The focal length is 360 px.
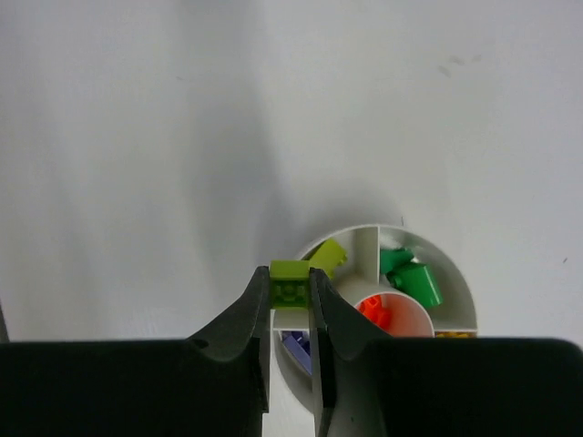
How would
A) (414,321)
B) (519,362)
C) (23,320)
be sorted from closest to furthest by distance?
(519,362) < (414,321) < (23,320)

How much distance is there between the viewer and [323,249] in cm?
27.6

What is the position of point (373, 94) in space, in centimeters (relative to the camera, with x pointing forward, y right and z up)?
(35.1, 7.3, 12.6)

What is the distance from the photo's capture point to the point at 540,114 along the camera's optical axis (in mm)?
360

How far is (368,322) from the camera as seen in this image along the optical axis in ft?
0.289

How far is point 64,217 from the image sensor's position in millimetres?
331

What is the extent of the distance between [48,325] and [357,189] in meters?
0.315

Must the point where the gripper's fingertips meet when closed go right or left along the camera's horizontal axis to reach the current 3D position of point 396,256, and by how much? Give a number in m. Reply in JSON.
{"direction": "right", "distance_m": 0.084}

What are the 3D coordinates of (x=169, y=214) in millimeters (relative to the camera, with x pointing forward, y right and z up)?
(336, -120, 8)

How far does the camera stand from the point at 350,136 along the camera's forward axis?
1.142 feet

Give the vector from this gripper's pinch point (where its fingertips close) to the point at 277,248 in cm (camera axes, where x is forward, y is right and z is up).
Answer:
(19.2, -1.7, -0.3)

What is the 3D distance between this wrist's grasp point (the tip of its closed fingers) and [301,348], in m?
0.152

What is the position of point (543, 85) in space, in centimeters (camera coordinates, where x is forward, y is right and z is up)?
(36.1, 25.0, 14.0)

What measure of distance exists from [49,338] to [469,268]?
403mm

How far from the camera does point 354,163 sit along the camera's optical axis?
1.140ft

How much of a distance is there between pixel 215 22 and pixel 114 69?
0.107 m

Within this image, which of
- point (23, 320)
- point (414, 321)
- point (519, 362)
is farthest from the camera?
point (23, 320)

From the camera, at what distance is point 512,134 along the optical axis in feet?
1.172

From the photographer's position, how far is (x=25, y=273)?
1.074 feet

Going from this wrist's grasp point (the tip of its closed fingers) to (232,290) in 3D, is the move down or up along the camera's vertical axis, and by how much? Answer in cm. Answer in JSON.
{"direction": "down", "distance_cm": 4.2}

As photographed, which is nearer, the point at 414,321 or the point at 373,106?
the point at 414,321

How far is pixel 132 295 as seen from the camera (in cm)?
33.2

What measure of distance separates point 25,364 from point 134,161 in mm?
338

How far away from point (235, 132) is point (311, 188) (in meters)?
0.090

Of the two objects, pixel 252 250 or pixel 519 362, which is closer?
pixel 519 362

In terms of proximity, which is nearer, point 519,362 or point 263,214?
point 519,362

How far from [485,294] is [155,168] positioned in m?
0.342
